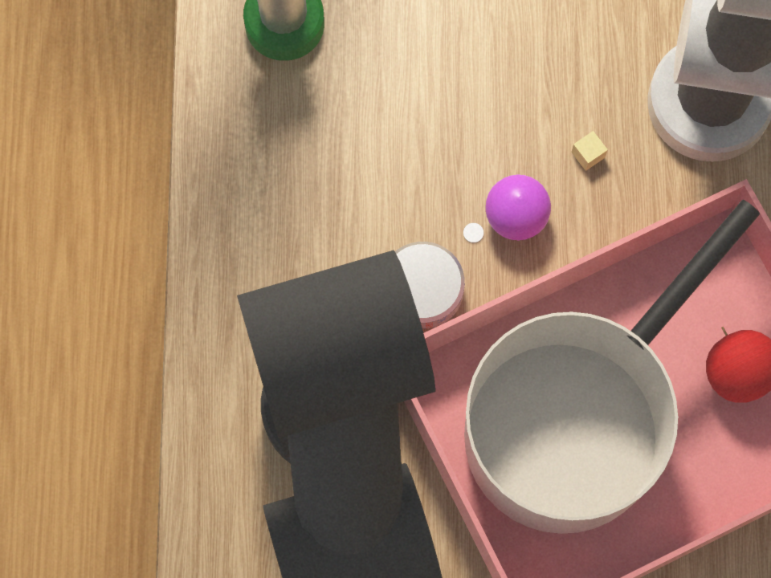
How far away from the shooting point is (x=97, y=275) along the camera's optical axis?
271.0 centimetres

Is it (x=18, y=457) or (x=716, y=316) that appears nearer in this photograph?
(x=716, y=316)

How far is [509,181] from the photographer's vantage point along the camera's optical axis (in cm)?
190.1

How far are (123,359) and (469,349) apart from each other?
0.89 m

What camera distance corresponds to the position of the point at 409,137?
1.98 m

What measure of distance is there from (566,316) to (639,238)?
133 mm

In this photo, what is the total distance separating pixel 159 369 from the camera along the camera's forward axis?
2.67 metres

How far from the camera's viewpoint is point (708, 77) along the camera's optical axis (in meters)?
1.79

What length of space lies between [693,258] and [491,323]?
0.23m

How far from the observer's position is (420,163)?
77.46 inches

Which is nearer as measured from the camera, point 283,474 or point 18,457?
point 283,474

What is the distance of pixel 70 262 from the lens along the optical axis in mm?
2715

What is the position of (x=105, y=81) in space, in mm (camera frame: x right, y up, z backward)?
(-413, 307, -2787)

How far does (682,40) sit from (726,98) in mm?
85

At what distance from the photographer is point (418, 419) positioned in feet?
6.05

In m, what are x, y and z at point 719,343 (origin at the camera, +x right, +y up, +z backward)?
(0.329, -0.054, -1.858)
